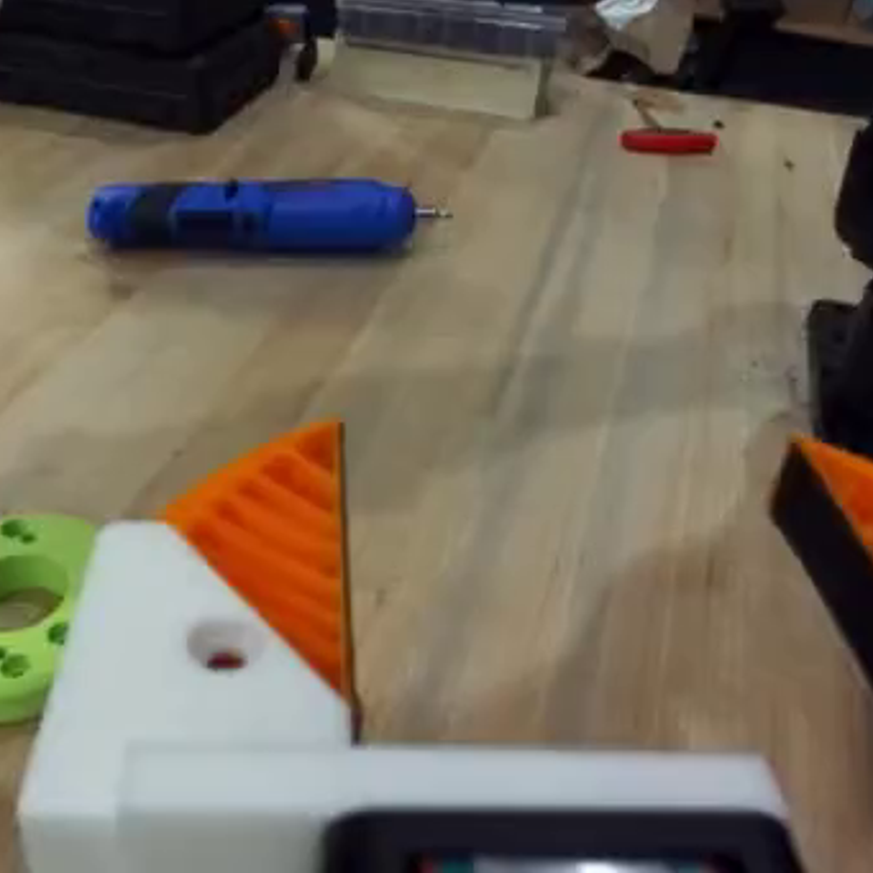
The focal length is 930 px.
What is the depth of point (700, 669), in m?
0.355
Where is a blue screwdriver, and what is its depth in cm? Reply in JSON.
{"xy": [303, 216], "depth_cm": 57.9}
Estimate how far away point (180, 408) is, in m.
0.472
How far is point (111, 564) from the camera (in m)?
0.145
